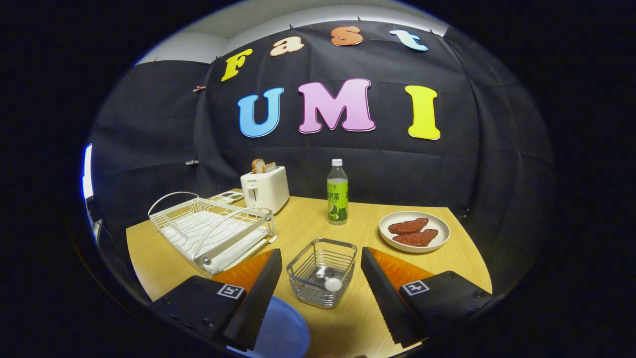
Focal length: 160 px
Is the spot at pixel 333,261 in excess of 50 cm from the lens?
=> no
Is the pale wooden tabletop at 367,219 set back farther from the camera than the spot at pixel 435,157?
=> no
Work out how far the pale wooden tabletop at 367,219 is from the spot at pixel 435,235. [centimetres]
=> 21.5
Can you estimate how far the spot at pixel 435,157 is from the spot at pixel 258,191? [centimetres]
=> 70.8
